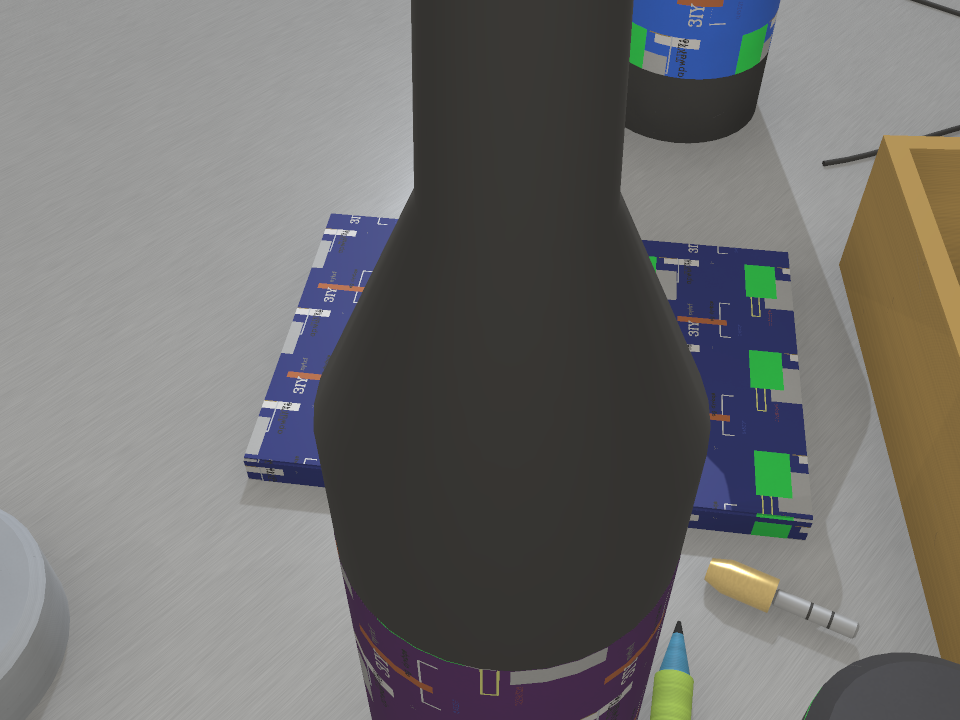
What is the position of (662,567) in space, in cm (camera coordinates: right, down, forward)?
(3.5, 4.0, 19.7)

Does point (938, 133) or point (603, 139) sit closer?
point (603, 139)

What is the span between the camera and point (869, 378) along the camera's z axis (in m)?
0.447

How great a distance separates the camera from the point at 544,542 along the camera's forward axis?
0.171 metres

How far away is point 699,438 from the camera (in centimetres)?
18.7

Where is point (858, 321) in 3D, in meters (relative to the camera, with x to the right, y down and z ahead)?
(0.170, -0.017, 0.464)

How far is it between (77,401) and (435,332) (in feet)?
1.077

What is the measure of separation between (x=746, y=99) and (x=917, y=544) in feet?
0.882

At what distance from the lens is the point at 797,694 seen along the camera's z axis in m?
0.353

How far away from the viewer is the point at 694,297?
46.3 centimetres

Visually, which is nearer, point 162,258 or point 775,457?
point 775,457

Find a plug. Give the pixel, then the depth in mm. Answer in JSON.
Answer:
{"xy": [766, 593], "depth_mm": 365}

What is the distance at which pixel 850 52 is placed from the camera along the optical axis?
2.037ft

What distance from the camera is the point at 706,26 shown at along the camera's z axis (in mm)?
509

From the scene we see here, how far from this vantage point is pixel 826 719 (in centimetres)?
21.1

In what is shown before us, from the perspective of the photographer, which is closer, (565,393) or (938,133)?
(565,393)

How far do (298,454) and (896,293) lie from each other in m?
0.248

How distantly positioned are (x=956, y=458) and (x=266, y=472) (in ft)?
0.834
